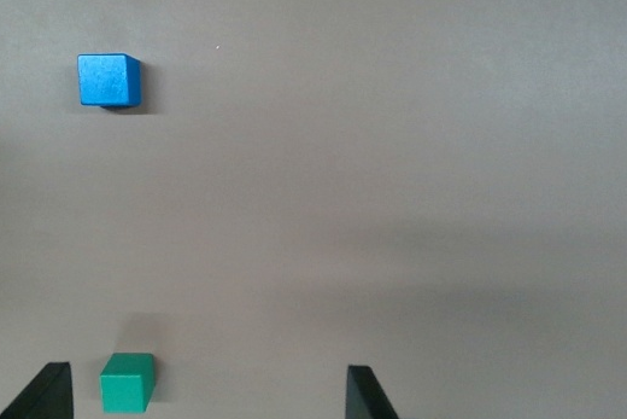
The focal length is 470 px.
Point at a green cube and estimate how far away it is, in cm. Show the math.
Position in the image: (128, 373)
Endpoints: (127, 354), (127, 412)
Span in the image = 412 - 354 = 58 px
Real span ≈ 6.5 cm
Depth = focal length * real span / span in the image = 470 * 6.5 / 58 = 52.7 cm
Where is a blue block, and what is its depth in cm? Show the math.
Position in the image: (110, 77)
Endpoints: (109, 53), (109, 106)
Span in the image = 106 - 53 = 53 px
Real span ≈ 5.1 cm
Depth = focal length * real span / span in the image = 470 * 5.1 / 53 = 45.2 cm
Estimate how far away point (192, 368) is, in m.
0.57
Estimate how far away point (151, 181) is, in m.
0.53
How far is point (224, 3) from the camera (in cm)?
48.9
